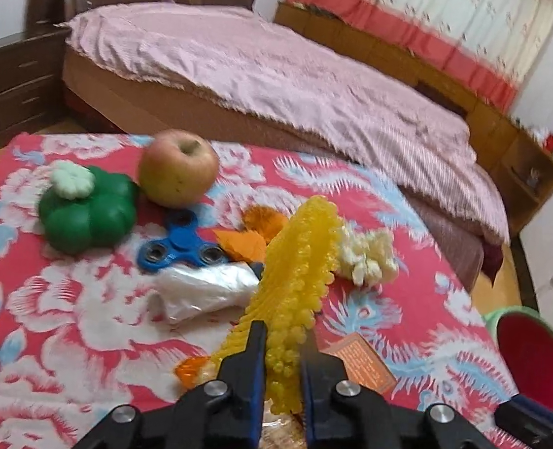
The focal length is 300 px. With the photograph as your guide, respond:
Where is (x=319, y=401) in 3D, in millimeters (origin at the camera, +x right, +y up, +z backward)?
(11, -45, -67)

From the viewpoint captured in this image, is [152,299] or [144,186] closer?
[152,299]

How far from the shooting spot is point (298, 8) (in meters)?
2.657

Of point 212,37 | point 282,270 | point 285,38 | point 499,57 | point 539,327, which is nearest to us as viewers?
point 282,270

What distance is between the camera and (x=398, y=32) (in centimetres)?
253.7

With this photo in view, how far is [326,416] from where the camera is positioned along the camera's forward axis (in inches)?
2.52

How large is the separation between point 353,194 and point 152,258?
272mm

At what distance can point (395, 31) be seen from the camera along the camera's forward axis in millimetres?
2549

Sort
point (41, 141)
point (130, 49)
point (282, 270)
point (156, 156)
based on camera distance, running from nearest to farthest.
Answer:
point (282, 270), point (156, 156), point (41, 141), point (130, 49)

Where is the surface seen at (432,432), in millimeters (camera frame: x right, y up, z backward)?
(36, -47, -51)

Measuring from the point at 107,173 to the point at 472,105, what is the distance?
3.077m

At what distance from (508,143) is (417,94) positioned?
42.67 inches

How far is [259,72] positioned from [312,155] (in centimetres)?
37.4

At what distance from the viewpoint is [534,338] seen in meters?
0.365

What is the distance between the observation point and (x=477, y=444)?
43mm

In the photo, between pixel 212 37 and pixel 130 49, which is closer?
pixel 130 49

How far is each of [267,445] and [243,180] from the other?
26.8 cm

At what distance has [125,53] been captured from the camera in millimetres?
924

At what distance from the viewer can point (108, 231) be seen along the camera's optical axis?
208 millimetres

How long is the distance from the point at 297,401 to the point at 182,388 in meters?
0.100

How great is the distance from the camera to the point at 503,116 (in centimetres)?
207.0

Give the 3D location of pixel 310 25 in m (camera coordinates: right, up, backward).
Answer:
(0.332, 2.118, -2.694)

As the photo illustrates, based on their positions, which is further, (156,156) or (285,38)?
(285,38)
